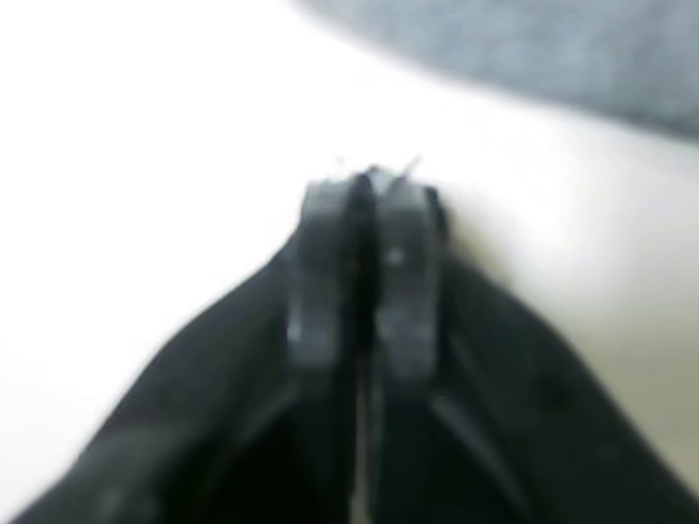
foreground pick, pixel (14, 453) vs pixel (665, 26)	Pixel (665, 26)
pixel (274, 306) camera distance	9.2 centimeters
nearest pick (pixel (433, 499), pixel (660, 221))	Pixel (433, 499)
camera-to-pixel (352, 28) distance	11.3 centimeters
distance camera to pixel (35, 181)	12.4 centimeters
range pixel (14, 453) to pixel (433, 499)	7.0 centimeters
